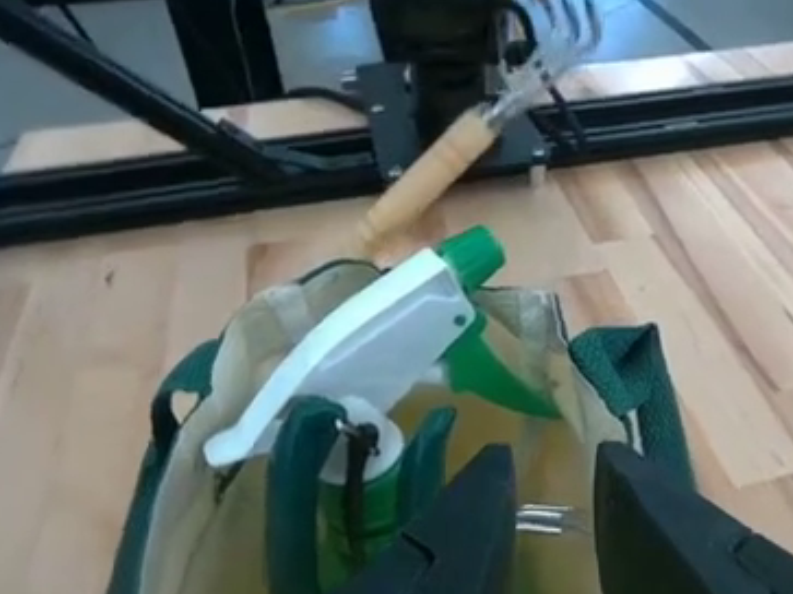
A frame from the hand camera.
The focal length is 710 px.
| the white nozzle near [389, 348] distance along gripper axis | 8 centimeters |
| the white nozzle near [389, 348] sideways distance from gripper | 4 centimeters to the left |
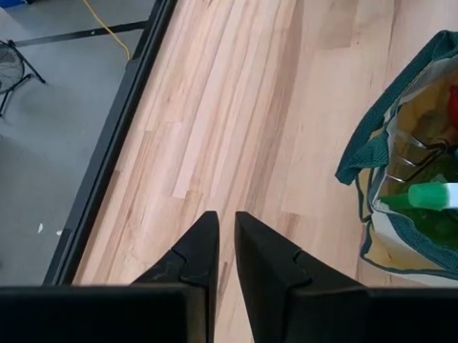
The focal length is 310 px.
| the green spray bottle near [454, 195] distance along gripper axis | 6 centimeters |
| the green spray bottle near [454, 195] sideways distance from gripper | 13 centimeters to the right |
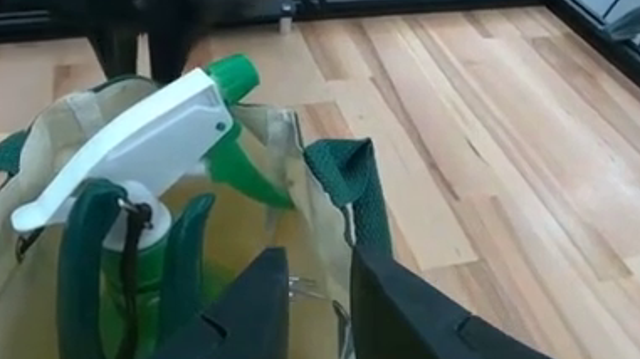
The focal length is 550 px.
| the spray bottle near [150, 146] distance along gripper axis | 8 centimeters |
| the spray bottle near [150, 146] sideways distance from gripper | 5 centimeters to the left |
